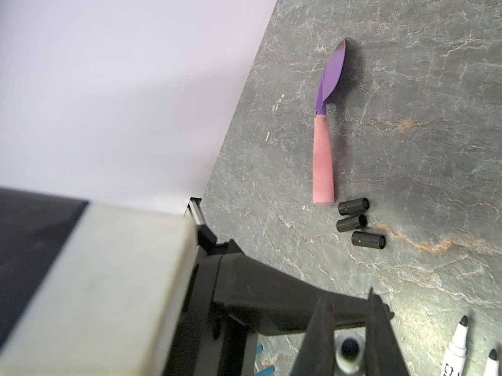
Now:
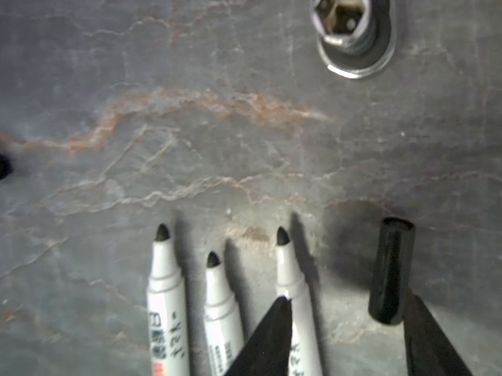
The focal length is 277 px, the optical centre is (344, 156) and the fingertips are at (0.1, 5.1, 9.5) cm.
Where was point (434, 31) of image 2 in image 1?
out of view
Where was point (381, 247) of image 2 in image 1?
out of view
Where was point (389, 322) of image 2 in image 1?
out of view
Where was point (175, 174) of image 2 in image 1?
[477, 289]
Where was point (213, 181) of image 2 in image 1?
out of view
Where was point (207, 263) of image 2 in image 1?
[488, 354]
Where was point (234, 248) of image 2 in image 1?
out of view
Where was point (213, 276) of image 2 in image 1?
[493, 366]
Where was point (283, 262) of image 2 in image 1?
out of view
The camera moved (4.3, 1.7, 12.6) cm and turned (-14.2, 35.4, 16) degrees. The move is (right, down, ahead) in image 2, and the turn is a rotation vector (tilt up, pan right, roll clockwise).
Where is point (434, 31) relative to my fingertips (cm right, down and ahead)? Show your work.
In image 1: out of view, so can't triangulate
Depth by eye ≈ 9.7 cm
Right of the camera ≈ 3.1 cm
Down from the camera ≈ -4.1 cm
From the fingertips = (right, down, depth) - fingertips = (3.1, -4.1, 9.7) - (0.1, 5.1, 9.5) = (3.0, -9.2, 0.2) cm
Between the fingers? no
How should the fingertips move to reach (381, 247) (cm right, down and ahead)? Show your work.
In image 1: out of view, so can't triangulate
Depth by eye ≈ 10.5 cm
Right of the camera ≈ 1.4 cm
Down from the camera ≈ 3.2 cm
From the fingertips = (right, down, depth) - fingertips = (1.4, 3.2, 10.5) - (0.1, 5.1, 9.5) = (1.3, -1.9, 1.0) cm
Between the fingers? no
